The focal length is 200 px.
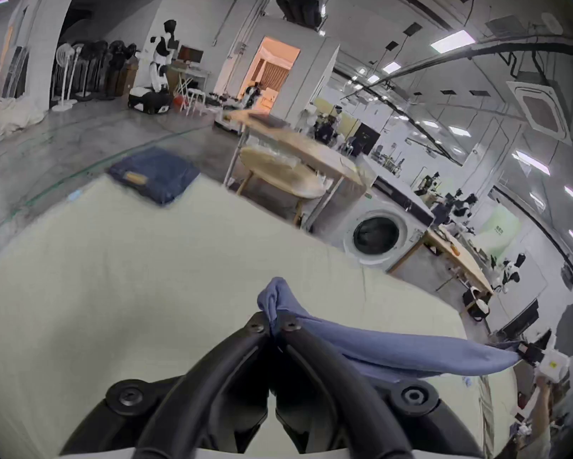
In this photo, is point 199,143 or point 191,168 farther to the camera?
point 199,143

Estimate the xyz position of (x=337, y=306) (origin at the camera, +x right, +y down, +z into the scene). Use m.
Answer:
(0.161, 0.238, 0.591)

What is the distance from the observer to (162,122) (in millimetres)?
2248

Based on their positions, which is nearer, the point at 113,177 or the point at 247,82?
the point at 113,177

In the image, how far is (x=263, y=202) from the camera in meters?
1.884

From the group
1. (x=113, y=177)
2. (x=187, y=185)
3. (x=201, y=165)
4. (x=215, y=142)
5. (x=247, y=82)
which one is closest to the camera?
(x=113, y=177)

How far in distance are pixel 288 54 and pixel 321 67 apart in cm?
109.1

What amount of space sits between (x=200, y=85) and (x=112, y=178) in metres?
5.160

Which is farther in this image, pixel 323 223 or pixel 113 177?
pixel 323 223

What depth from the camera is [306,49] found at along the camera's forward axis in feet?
13.433

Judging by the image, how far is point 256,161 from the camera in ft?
4.867

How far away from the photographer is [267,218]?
0.750 meters

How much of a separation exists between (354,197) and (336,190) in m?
0.321

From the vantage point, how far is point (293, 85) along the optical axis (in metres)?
4.754

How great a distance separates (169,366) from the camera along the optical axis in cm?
26.2

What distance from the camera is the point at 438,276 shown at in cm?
304.9

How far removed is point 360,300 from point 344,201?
2.891ft

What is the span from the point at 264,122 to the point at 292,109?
4.778 meters

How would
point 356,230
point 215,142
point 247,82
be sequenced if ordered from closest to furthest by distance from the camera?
point 356,230, point 215,142, point 247,82

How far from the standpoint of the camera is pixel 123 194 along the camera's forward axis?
451 mm

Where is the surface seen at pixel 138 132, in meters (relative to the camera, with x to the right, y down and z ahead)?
(-1.759, -1.176, 1.806)

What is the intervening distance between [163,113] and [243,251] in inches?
131.97

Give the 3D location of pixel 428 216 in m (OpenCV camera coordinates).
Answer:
(1.011, -0.085, 1.216)
